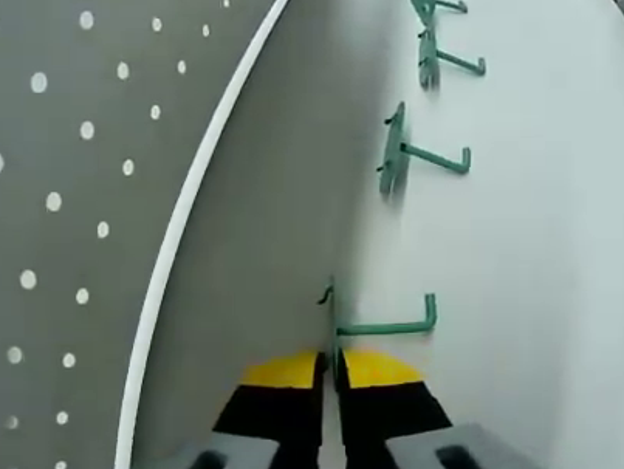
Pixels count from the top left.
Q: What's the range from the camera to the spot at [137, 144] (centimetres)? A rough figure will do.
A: 11 centimetres
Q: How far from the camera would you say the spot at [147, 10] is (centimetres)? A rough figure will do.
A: 9 centimetres
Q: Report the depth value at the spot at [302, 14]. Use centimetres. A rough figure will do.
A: 20 centimetres
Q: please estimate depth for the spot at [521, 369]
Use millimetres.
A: 114 millimetres
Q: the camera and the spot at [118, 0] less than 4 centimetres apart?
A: No
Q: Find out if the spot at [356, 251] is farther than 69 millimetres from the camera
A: Yes
